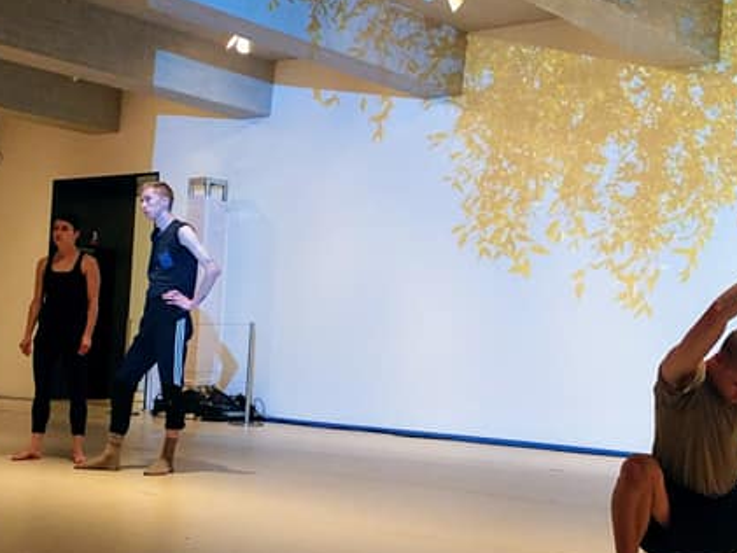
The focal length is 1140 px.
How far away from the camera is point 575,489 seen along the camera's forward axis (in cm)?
585

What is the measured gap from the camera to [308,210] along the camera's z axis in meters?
9.72

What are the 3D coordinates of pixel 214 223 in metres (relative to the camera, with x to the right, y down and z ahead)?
(-1.32, -0.46, 9.78)

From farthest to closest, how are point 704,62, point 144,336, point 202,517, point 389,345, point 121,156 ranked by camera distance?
1. point 121,156
2. point 389,345
3. point 704,62
4. point 144,336
5. point 202,517

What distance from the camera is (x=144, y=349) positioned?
5.35 m

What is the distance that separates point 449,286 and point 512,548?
5.11m

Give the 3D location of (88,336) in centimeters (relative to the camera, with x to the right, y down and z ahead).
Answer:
(-134, 29, 547)

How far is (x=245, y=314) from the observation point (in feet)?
32.7

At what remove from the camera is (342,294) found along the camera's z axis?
31.1 feet

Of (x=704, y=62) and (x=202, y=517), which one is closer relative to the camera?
(x=202, y=517)

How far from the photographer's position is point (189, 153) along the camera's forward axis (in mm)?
10426

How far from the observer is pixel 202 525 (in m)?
3.95

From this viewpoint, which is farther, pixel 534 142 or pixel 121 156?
pixel 121 156

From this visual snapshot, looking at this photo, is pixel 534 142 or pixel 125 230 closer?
pixel 534 142

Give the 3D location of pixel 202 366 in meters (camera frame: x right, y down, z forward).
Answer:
(-1.43, 0.77, 9.83)

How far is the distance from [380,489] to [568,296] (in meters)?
3.31

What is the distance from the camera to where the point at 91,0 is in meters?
8.53

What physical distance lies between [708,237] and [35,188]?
6857 mm

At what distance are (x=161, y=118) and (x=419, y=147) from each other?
9.17ft

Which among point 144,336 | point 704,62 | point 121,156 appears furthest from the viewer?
point 121,156

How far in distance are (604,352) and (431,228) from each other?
5.78 feet

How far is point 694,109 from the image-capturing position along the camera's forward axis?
7.84 metres

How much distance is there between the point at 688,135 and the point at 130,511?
5.08 metres
